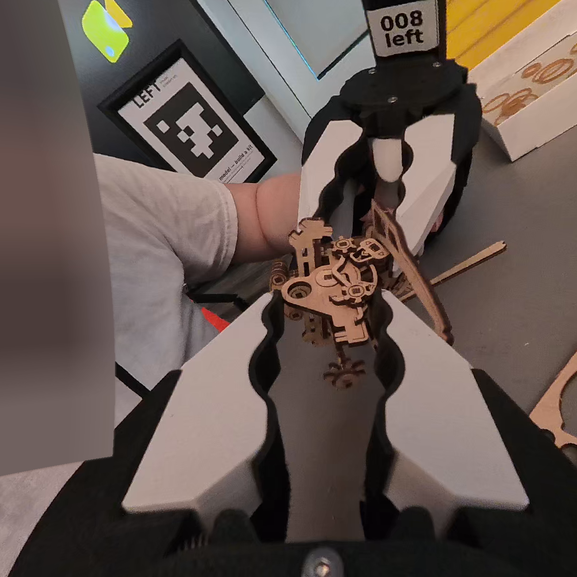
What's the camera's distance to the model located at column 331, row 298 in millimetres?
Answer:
139 mm
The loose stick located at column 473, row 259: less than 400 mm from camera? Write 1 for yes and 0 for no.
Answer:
1
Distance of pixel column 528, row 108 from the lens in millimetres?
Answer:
254 mm
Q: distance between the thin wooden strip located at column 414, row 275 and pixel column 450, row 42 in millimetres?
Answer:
393 mm
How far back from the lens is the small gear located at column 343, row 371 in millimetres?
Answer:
136 mm
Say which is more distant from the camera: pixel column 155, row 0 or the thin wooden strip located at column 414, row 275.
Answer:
pixel column 155, row 0
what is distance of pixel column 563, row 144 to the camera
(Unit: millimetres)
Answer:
249 mm
